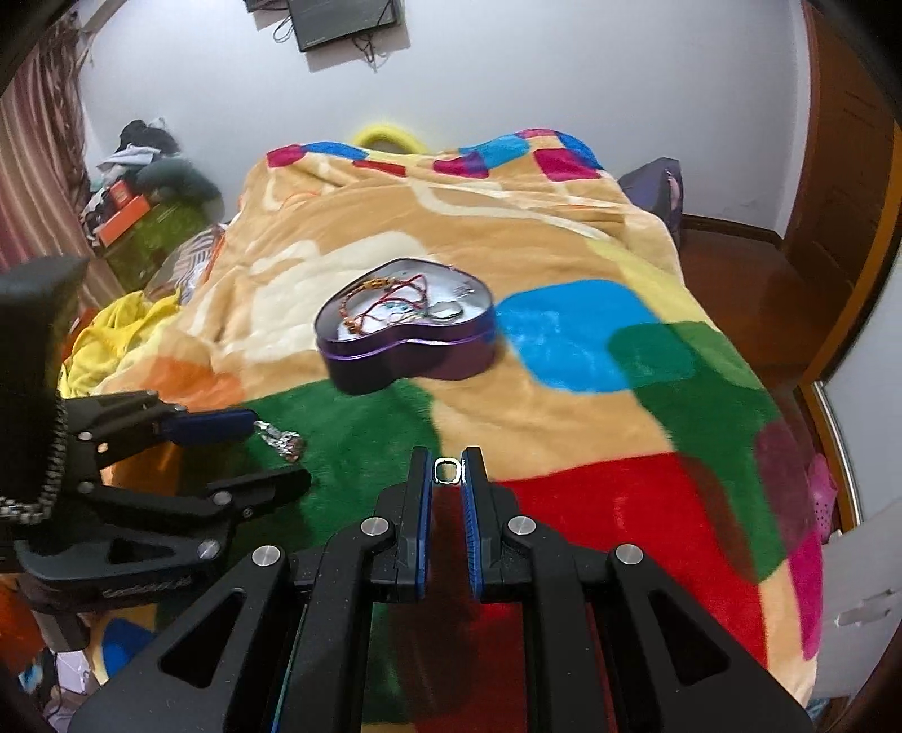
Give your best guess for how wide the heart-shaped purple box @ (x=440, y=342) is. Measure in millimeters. 95 millimeters
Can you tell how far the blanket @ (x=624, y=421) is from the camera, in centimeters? 14.5 centimeters
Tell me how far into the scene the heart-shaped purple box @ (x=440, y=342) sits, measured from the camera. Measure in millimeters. 173 millimeters
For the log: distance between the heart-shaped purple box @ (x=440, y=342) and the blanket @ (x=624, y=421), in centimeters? 9.8 centimeters
